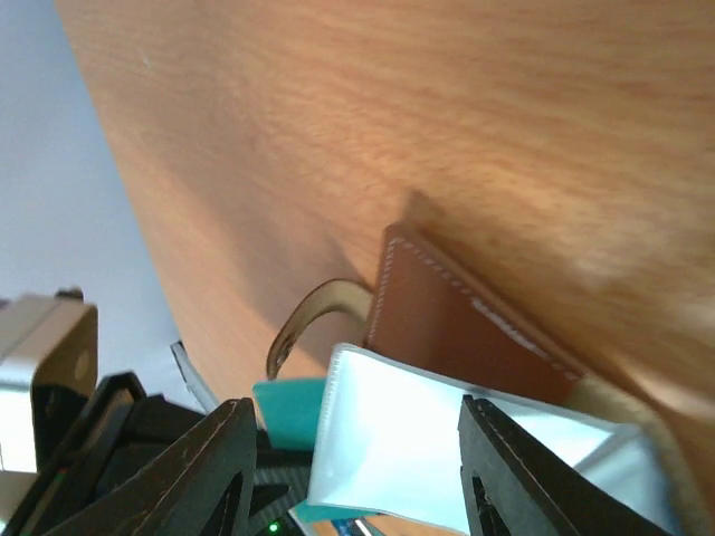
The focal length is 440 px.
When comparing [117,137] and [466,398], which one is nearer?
[466,398]

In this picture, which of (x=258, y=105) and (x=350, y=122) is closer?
(x=350, y=122)

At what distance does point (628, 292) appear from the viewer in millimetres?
79

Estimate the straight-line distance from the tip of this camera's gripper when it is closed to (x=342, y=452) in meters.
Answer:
0.05

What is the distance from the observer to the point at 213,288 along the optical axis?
1.051 feet

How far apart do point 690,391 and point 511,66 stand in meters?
0.07

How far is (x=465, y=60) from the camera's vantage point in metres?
0.09

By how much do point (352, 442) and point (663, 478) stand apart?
78mm

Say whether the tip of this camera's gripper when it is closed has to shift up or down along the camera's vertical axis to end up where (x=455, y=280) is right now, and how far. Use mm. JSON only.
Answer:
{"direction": "up", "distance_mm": 30}

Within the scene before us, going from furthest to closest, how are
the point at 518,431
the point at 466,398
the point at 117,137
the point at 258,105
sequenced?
the point at 117,137
the point at 258,105
the point at 466,398
the point at 518,431

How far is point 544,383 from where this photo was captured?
97mm

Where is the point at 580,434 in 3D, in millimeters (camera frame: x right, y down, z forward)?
(47, 35, 91)

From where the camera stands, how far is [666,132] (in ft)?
0.21

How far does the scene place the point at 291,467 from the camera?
0.553ft

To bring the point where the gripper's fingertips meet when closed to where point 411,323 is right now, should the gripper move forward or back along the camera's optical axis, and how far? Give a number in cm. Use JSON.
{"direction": "forward", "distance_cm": 3.3}

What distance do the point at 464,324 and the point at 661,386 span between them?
43 millimetres

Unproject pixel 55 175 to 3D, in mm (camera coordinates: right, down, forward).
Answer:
(-321, -96, 467)

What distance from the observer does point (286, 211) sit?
17.5 centimetres

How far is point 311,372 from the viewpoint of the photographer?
23.2 centimetres

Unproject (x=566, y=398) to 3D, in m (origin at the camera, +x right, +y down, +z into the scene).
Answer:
(0.046, 0.029, 0.094)

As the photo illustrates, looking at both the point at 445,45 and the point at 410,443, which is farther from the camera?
the point at 410,443

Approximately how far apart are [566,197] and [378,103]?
52mm

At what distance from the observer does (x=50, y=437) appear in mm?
150

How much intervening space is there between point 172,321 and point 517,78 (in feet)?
2.12

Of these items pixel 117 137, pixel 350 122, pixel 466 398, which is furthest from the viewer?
pixel 117 137

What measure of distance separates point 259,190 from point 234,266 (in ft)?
0.28

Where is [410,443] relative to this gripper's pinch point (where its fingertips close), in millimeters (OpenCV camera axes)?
(15, 17, 29)
